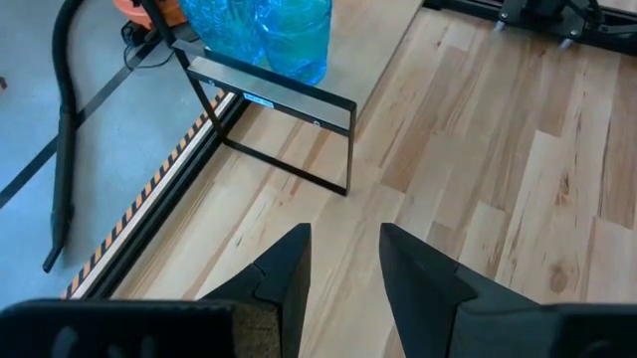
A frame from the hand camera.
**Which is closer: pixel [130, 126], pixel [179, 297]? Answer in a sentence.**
Comparing how far pixel [130, 126] and pixel [179, 297] are from the camera, the nearer is pixel [179, 297].

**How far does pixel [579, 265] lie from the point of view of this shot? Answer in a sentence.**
The depth of pixel [579, 265] is 1.2 ft.

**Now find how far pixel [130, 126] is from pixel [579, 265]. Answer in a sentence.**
From pixel [579, 265] to pixel [130, 126] it is 5.8 ft.

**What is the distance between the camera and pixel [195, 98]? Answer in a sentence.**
The camera depth at pixel [195, 98] is 5.4 ft.

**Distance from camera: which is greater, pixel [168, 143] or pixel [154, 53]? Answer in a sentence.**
Out of pixel [168, 143] and pixel [154, 53], the one further from the camera is pixel [154, 53].

